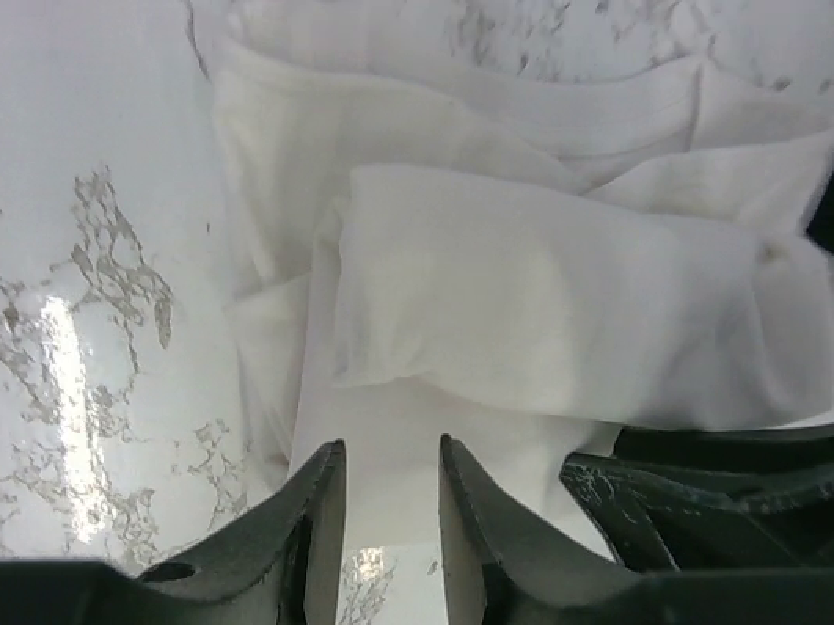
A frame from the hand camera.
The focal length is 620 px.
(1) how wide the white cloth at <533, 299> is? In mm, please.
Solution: Approximately 73 mm
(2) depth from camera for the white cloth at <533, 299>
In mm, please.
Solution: Approximately 196 mm
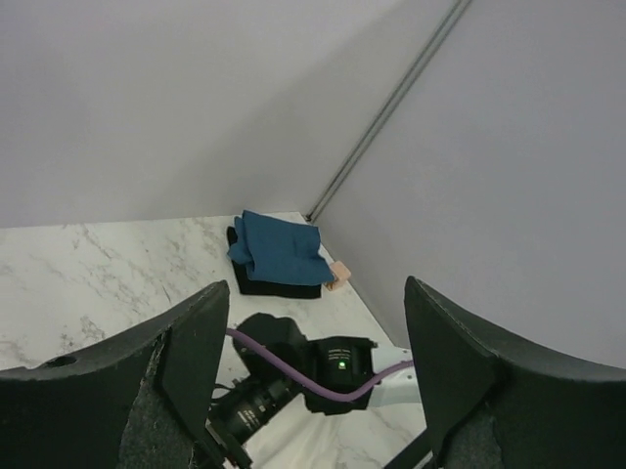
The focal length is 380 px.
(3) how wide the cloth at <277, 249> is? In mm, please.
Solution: Approximately 234 mm
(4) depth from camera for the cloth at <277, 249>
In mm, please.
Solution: Approximately 947 mm
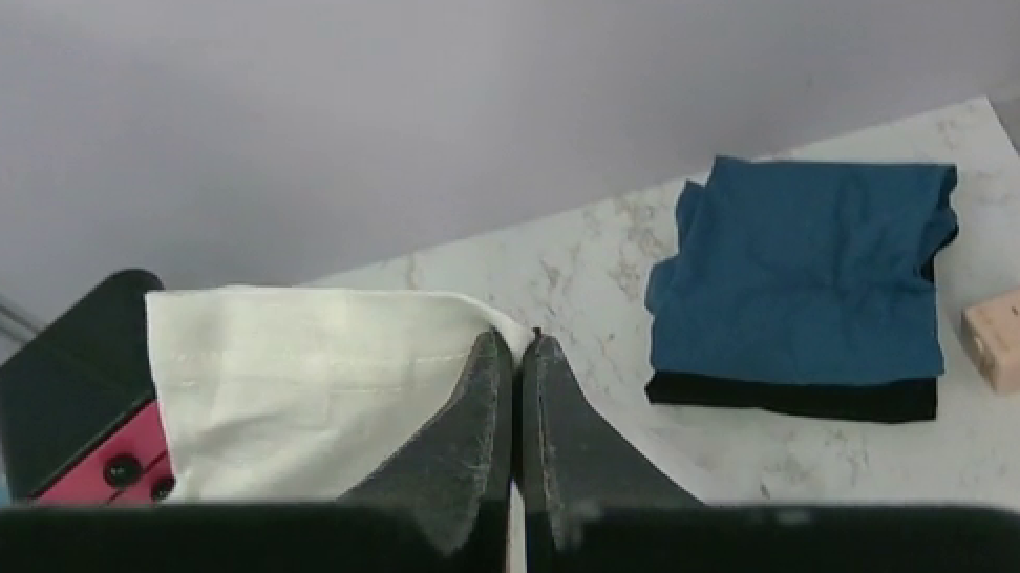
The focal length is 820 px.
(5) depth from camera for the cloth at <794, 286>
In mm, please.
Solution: Approximately 660 mm
